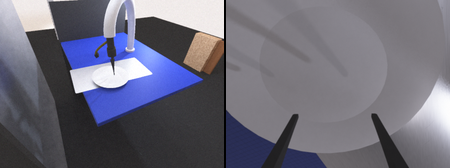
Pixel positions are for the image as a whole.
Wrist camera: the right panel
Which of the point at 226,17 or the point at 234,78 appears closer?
the point at 226,17

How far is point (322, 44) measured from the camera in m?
0.155

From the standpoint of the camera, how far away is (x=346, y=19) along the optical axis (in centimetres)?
14.3

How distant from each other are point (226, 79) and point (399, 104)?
0.695ft

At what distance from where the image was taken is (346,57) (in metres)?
0.162

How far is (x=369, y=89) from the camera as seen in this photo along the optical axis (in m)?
0.185

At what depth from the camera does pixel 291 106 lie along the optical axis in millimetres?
196

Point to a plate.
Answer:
[330, 67]

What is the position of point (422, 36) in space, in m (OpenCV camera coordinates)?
(0.084, -0.048, 0.144)

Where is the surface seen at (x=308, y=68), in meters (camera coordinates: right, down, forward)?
(-0.035, -0.018, 0.169)

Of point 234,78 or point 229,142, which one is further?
point 229,142

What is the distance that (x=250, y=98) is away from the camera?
180 mm

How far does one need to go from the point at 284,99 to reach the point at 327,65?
76mm

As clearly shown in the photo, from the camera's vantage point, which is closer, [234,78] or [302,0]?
[302,0]

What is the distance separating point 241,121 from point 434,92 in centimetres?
26.4

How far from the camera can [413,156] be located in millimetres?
268

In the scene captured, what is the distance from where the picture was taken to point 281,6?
133mm
